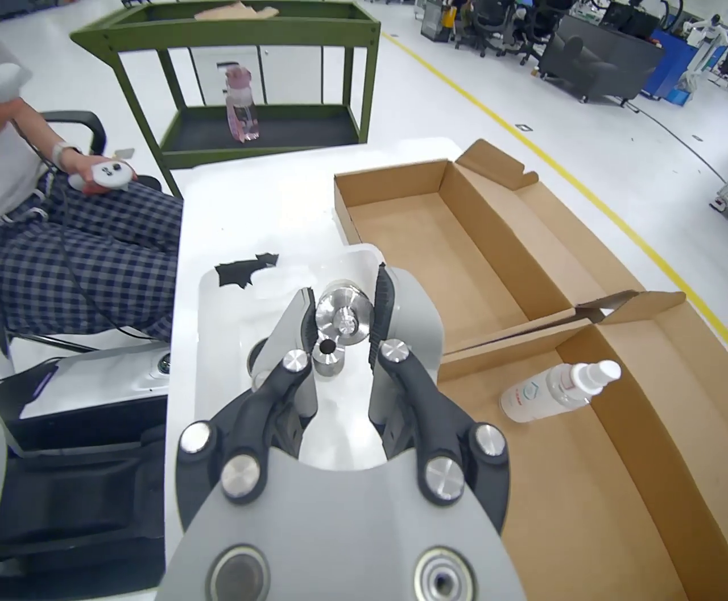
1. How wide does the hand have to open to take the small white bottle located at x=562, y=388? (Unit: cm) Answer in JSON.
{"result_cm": 3.9}
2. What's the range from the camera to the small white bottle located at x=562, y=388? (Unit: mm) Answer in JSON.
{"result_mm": 217}
